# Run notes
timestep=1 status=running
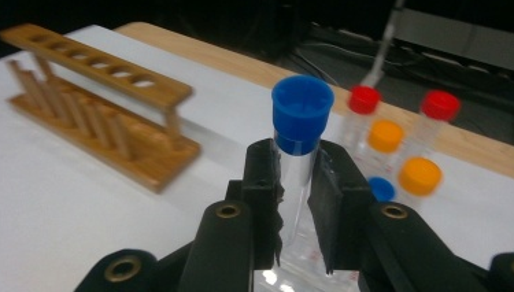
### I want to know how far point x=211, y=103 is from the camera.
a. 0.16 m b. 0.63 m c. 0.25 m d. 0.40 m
d

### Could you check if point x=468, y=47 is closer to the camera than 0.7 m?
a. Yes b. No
b

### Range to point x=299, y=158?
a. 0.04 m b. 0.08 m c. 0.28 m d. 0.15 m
b

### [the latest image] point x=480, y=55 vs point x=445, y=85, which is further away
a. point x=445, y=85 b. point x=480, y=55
a

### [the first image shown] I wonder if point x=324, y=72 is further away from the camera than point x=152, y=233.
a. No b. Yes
b

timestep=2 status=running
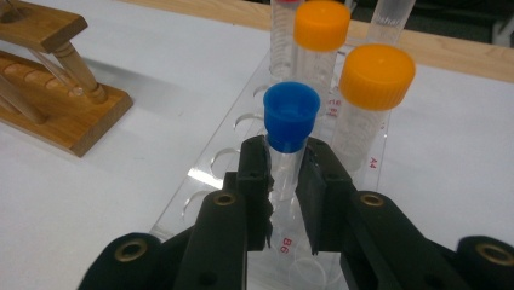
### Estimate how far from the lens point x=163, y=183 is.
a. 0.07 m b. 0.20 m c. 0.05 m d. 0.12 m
b

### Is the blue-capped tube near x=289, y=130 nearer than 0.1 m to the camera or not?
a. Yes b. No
a

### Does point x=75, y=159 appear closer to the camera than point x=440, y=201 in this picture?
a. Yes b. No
b

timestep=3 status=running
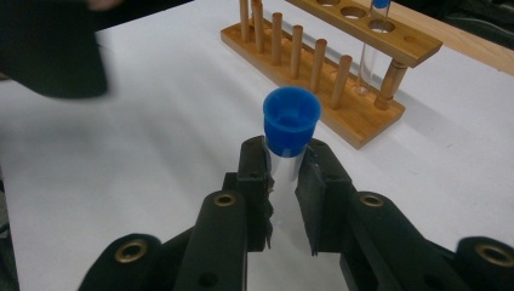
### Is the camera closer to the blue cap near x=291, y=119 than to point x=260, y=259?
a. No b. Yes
b

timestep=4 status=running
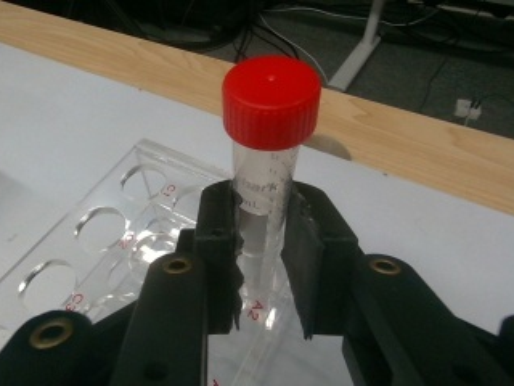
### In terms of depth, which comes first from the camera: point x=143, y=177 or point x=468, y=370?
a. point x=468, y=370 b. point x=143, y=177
a

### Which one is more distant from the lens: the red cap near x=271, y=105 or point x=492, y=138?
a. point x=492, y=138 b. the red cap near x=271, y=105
a

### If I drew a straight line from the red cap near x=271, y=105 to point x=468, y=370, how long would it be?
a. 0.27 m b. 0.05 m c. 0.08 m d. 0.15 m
b

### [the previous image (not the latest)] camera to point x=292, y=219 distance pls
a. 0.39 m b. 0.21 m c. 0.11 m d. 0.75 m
b

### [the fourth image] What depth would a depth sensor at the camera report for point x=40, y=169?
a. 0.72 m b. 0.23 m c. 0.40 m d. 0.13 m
b

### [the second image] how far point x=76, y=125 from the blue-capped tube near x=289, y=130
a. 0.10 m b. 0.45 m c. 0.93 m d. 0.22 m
d

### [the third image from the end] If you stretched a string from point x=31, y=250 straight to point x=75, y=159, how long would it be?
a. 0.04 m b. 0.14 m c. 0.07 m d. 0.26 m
c

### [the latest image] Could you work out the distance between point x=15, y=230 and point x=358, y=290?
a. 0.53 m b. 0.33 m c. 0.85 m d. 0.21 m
d

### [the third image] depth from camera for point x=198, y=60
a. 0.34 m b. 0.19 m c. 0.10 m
a

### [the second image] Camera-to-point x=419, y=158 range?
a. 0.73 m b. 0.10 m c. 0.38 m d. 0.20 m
d

